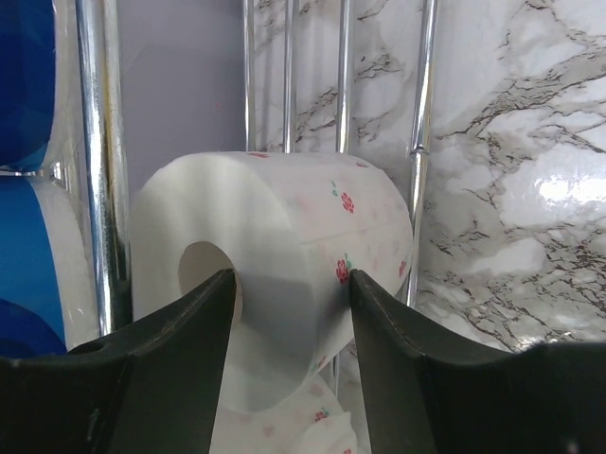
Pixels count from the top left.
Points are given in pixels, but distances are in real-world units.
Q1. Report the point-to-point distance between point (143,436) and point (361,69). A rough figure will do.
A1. It comes to 257 mm.

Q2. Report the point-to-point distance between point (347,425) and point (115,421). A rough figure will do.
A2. It comes to 235 mm.

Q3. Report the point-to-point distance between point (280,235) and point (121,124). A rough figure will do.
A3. It comes to 57 mm.

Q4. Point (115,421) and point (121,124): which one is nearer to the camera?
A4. That's point (115,421).

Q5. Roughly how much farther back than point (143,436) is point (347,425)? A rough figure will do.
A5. by 191 mm

